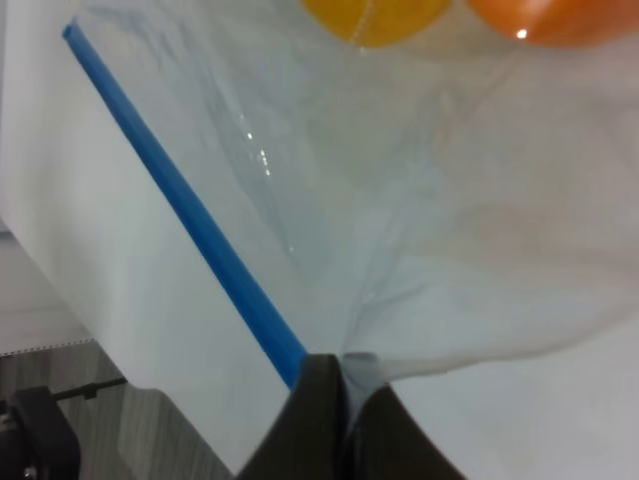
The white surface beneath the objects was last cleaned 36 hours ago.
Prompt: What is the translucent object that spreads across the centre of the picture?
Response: It is a clear plastic bag.

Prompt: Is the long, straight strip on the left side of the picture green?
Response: No, it is blue.

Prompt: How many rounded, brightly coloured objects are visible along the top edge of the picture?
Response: There are two rounded, brightly coloured objects along the top edge.

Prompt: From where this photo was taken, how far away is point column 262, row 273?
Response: 34.0 cm

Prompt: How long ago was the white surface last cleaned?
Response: The white surface was last cleaned 36 hours ago.

